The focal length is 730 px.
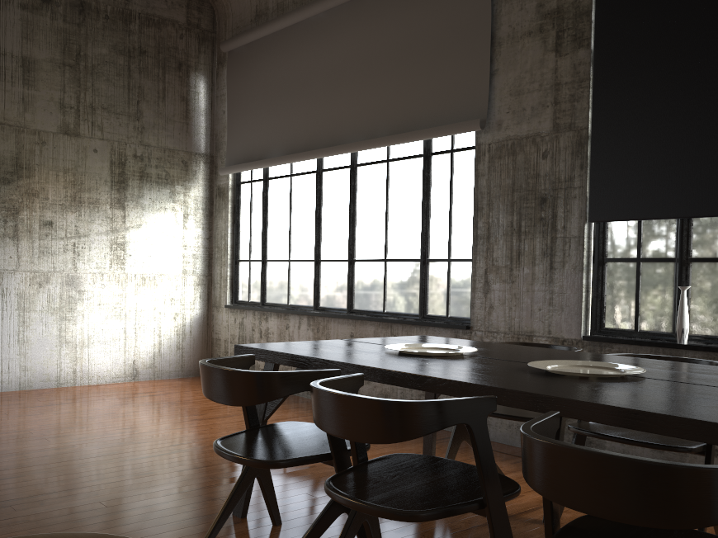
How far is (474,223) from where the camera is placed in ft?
21.7

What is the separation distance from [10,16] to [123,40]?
1.33 m

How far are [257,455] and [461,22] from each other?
4.79 metres

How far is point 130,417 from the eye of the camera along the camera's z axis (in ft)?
23.3

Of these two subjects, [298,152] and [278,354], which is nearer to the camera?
[278,354]

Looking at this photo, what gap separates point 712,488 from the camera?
171 cm

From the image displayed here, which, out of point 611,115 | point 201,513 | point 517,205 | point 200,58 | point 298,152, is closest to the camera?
point 201,513

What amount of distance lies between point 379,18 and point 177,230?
13.1 feet

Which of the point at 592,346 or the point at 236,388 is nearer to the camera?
the point at 236,388

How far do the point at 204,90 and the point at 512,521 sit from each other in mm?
7624

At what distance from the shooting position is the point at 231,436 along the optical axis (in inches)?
148

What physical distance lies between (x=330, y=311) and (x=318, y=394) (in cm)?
546

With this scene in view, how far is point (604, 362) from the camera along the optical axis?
3.58 meters

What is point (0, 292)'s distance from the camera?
837cm

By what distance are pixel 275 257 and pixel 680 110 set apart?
5.26 meters

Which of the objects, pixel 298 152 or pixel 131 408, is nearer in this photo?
pixel 131 408

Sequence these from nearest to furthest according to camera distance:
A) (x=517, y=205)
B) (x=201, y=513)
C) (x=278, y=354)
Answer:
1. (x=278, y=354)
2. (x=201, y=513)
3. (x=517, y=205)

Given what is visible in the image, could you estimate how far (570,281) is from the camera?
5837mm

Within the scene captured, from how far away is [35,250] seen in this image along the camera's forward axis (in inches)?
339

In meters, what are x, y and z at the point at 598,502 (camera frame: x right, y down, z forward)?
(0.61, 0.60, 1.85)

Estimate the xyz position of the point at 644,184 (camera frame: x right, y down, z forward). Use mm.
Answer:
(2104, -623, 5412)

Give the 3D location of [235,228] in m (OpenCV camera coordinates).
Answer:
(-1.65, -0.53, 9.83)

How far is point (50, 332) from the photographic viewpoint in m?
8.73
